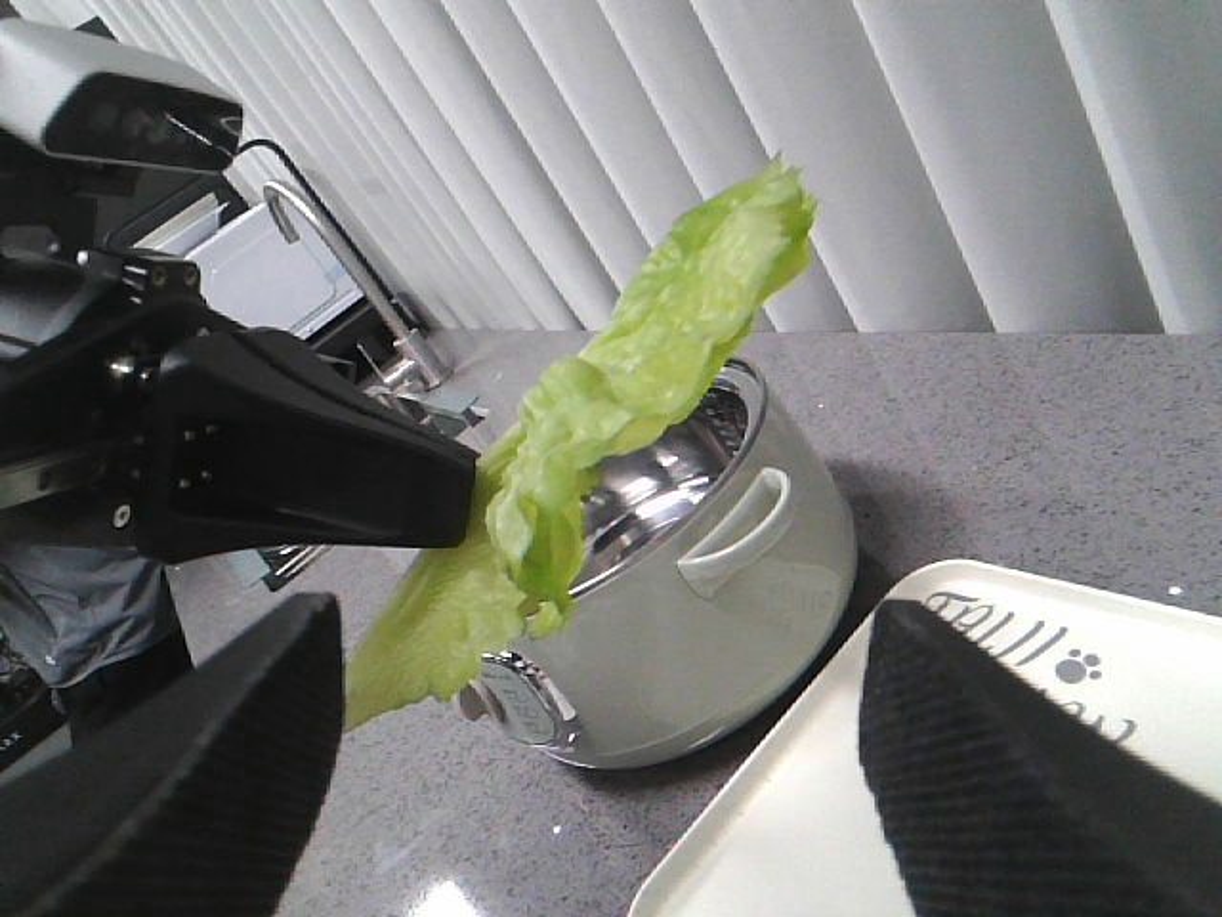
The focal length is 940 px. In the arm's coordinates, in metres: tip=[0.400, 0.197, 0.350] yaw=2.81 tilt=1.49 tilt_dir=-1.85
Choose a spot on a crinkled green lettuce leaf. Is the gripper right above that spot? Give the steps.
Crinkled green lettuce leaf: at (608, 400)
Spot straight below the gripper: below the image
Offset right in the image ≈ 0.004 m
Offset up in the image ≈ 0.061 m
Image right, in the arm's axes = (cos(yaw), sin(yaw)) = (cos(2.81), sin(2.81)) = (-0.946, 0.326)
Image up, in the arm's axes = (-sin(yaw), cos(yaw)) = (-0.326, -0.946)
Move = offset right × image right + offset up × image up = 0.004 × (-0.946, 0.326) + 0.061 × (-0.326, -0.946) = (-0.024, -0.056) m
New position = tip + move = (0.400, 0.197) + (-0.024, -0.056) = (0.376, 0.141) m
Distance to move = √((-0.024)² + (-0.056)²) = 0.061 m
Lined up (within 0.02 m)? 0.061 ≥ 0.02, so no
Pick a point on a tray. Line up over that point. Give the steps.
Tray: at (787, 841)
Spot straight below the gripper: below the image
Offset right in the image ≈ -0.084 m
Offset up in the image ≈ 0.206 m
Image right, in the arm's axes = (cos(yaw), sin(yaw)) = (cos(2.81), sin(2.81)) = (-0.946, 0.326)
Image up, in the arm's axes = (-sin(yaw), cos(yaw)) = (-0.326, -0.946)
Move = offset right × image right + offset up × image up = -0.084 × (-0.946, 0.326) + 0.206 × (-0.326, -0.946) = (0.012, -0.222) m
New position = tip + move = (0.400, 0.197) + (0.012, -0.222) = (0.412, -0.025) m
Distance to move = √(0.012² + (-0.222)²) = 0.222 m
Lined up already (within 0.02 m)? 0.222 ≥ 0.02, so no
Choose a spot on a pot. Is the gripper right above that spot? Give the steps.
Pot: at (711, 591)
Spot straight below the gripper: below the image
Offset right in the image ≈ -0.063 m
Offset up in the image ≈ 0.275 m
Image right, in the arm's axes = (cos(yaw), sin(yaw)) = (cos(2.81), sin(2.81)) = (-0.946, 0.326)
Image up, in the arm's axes = (-sin(yaw), cos(yaw)) = (-0.326, -0.946)
Move = offset right × image right + offset up × image up = -0.063 × (-0.946, 0.326) + 0.275 × (-0.326, -0.946) = (-0.030, -0.281) m
New position = tip + move = (0.400, 0.197) + (-0.030, -0.281) = (0.370, -0.084) m
Distance to move = √((-0.030)² + (-0.281)²) = 0.283 m
Lined up (within 0.02 m)? 0.283 ≥ 0.02, so no
